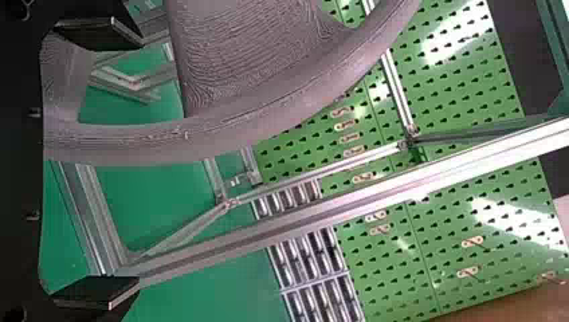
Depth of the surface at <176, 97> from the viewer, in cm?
About 60.2 cm from the camera.
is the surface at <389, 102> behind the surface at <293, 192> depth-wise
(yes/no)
Yes.
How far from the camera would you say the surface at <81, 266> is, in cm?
Estimated at 23.1 cm.
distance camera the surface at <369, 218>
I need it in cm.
Depth: 105.7 cm.
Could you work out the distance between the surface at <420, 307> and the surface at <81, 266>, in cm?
It comes to 115.2 cm.
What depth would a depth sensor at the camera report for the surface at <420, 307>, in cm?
I'd estimate 106.0 cm.
